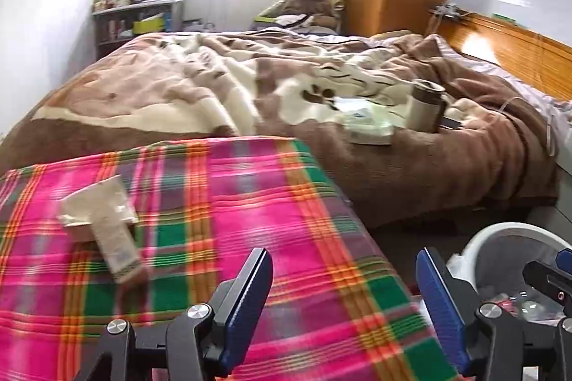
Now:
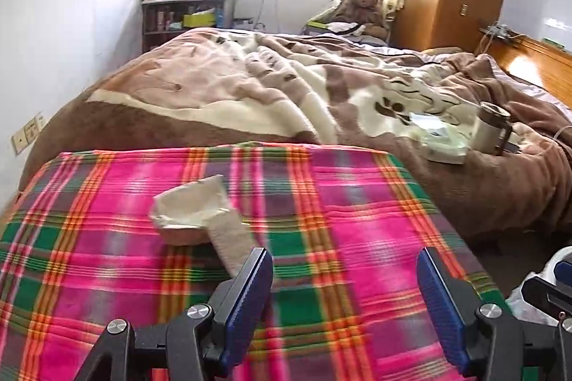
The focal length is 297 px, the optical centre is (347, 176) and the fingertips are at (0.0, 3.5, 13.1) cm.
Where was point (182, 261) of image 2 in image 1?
[85, 255]
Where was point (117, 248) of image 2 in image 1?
[40, 249]
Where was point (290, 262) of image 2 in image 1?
[171, 251]
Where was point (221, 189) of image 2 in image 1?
[121, 188]
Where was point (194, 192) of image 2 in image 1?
[97, 193]
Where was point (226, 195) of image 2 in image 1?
[126, 194]
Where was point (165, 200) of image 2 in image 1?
[71, 202]
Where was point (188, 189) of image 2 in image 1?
[91, 191]
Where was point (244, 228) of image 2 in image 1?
[123, 222]
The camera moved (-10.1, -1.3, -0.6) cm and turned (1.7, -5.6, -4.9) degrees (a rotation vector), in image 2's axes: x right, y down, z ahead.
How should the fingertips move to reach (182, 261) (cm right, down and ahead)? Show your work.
Same point in image 1: (85, 255)
Lens distortion: too large to triangulate
Estimated depth ≈ 23.4 cm
Right of the camera ≈ -15.1 cm
Down from the camera ≈ 7.8 cm
Offset = (right, down, depth) − fingertips = (-15.1, 7.8, 23.4) − (0.0, 3.5, 13.1) = (-15.1, 4.3, 10.3) cm
Between the fingers? no
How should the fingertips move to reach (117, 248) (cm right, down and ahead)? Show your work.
Same point in image 1: (40, 249)
Lens distortion: too large to triangulate
Estimated depth ≈ 21.9 cm
Right of the camera ≈ -22.6 cm
Down from the camera ≈ 7.1 cm
Offset = (right, down, depth) − fingertips = (-22.6, 7.1, 21.9) − (0.0, 3.5, 13.1) = (-22.6, 3.6, 8.8) cm
Between the fingers? no
